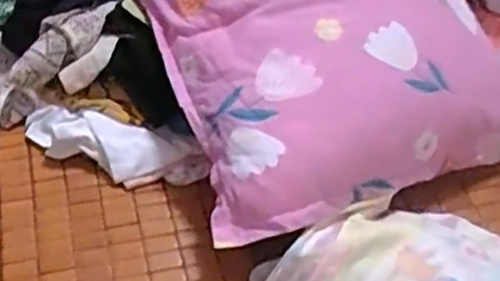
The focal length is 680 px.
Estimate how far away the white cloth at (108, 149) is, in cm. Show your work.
Endpoints: (25, 126), (207, 175)
Actual size ≈ 21.0 cm
Size in pixels = √((207 - 25)² + (175 - 126)²) = 188 px
Depth = focal length × actual size / size in pixels = 680 × 21.0 / 188 = 76.0 cm
